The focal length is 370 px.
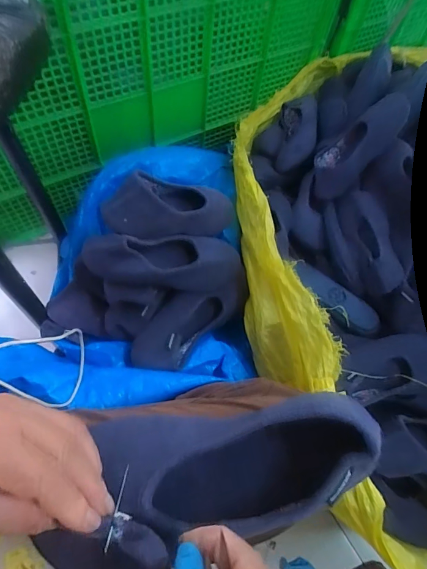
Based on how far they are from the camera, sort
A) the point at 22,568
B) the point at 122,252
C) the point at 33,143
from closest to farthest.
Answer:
the point at 22,568 → the point at 122,252 → the point at 33,143

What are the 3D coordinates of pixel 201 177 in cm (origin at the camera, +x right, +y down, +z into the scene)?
(-2.6, -22.9, 78.9)

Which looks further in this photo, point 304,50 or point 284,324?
point 304,50

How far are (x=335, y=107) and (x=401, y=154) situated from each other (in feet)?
0.865

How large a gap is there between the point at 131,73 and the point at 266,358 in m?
0.618

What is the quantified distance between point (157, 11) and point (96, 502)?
76.9cm

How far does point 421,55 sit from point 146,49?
2.402 ft

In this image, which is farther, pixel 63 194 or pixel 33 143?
pixel 63 194

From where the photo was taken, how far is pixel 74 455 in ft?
0.738

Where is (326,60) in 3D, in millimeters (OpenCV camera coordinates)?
(299, -588, 966)

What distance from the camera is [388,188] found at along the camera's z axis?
0.781 m

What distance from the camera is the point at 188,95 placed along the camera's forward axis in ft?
2.822

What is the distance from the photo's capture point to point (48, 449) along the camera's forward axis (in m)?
0.215

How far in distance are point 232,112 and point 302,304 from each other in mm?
663

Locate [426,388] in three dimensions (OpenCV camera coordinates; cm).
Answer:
(34.4, 16.8, 59.2)

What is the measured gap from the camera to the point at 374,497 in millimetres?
420

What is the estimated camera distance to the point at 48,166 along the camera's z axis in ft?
2.668

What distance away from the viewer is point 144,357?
1.811 feet

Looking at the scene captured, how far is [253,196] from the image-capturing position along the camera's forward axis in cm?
67.3

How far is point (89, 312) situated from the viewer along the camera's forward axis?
1.936ft

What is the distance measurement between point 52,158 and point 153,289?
0.441 m

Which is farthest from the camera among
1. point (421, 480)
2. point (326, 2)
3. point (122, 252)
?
point (326, 2)

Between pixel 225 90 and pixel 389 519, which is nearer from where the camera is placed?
pixel 389 519
